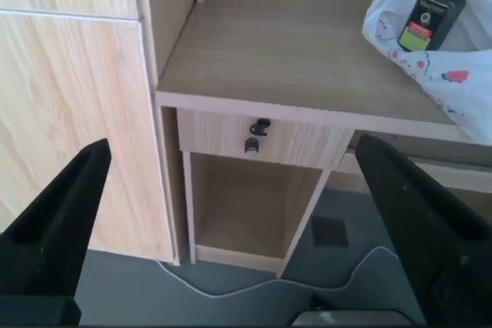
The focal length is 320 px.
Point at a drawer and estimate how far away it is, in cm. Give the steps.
Pixel: (298, 144)
Edges: (178, 128), (345, 149)
Span in the image = √((345 - 178)² + (149 - 128)²) = 168 px
Physical span ≈ 29.0 cm
Distance from the camera = focal length · physical span / span in the image = 320 · 29.0 / 168 = 55.2 cm
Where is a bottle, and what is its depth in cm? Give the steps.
Pixel: (439, 7)
Edges: (416, 4), (453, 24)
Span in the image = √((453 - 416)² + (24 - 4)²) = 42 px
Physical span ≈ 6.7 cm
Distance from the camera = focal length · physical span / span in the image = 320 · 6.7 / 42 = 51.0 cm
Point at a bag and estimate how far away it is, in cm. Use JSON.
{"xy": [464, 73], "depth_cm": 42.0}
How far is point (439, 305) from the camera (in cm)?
8.3
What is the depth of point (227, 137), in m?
0.567
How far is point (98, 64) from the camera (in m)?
0.480
